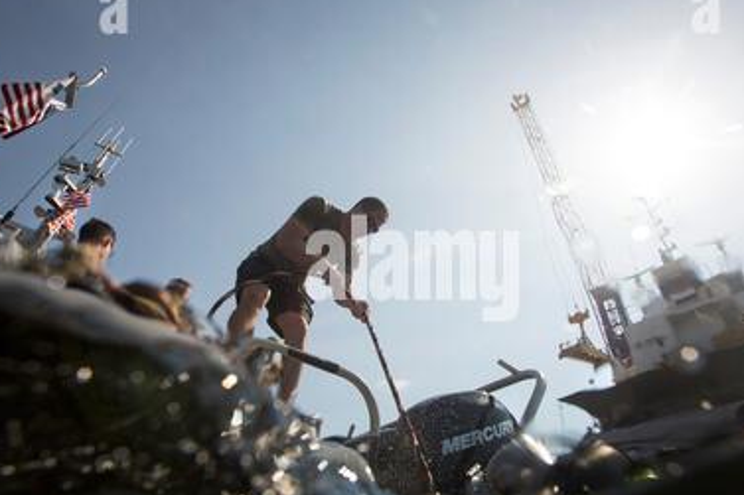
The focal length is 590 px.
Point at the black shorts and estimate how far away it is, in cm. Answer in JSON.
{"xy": [277, 286], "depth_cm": 326.9}
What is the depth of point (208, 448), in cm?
125.5
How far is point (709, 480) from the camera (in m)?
1.247
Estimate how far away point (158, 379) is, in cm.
116.9
